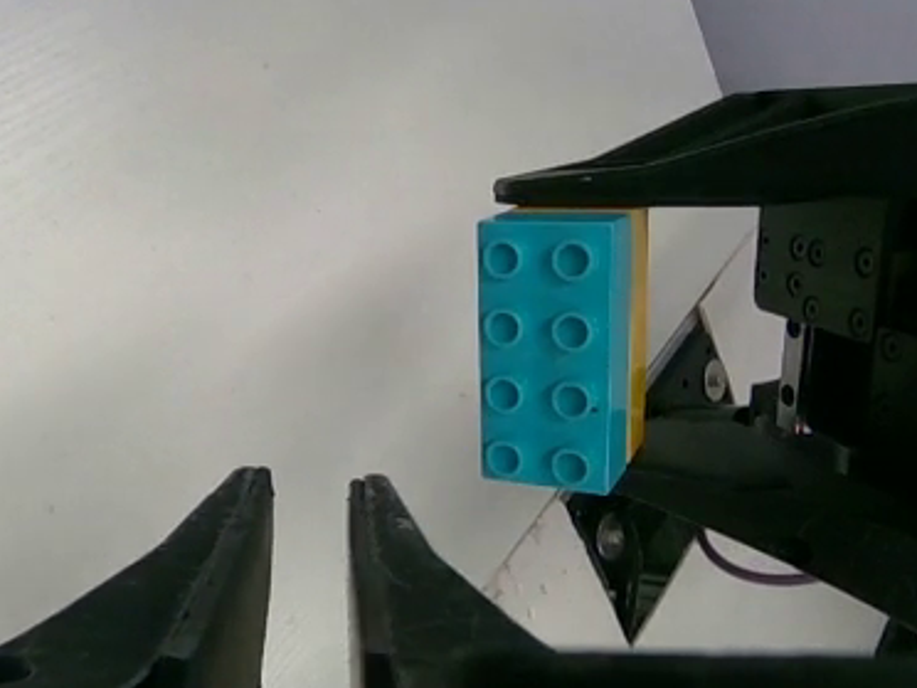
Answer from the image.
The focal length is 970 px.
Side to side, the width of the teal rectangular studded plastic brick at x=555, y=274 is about 3.3 cm.
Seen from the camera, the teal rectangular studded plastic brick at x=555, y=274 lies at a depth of 21.3 cm.
